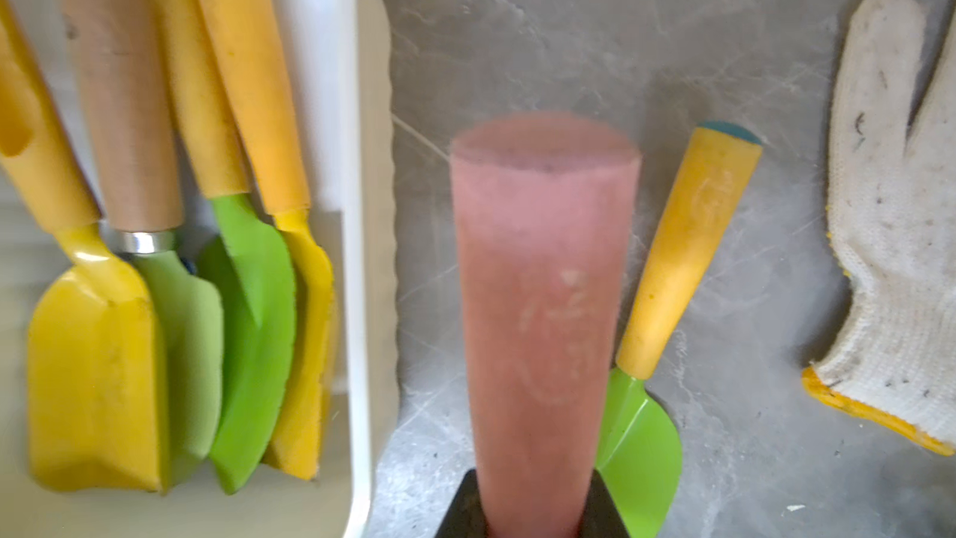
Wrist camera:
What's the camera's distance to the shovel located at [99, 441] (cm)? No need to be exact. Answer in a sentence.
The shovel located at [99, 441] sits 17 cm from the camera.
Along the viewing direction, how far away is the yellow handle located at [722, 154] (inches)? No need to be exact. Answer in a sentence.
In camera coordinates, the yellow handle located at [722, 154] has a depth of 6 in.
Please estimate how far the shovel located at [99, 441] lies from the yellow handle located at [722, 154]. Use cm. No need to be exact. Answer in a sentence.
The distance separating the shovel located at [99, 441] and the yellow handle located at [722, 154] is roughly 27 cm.
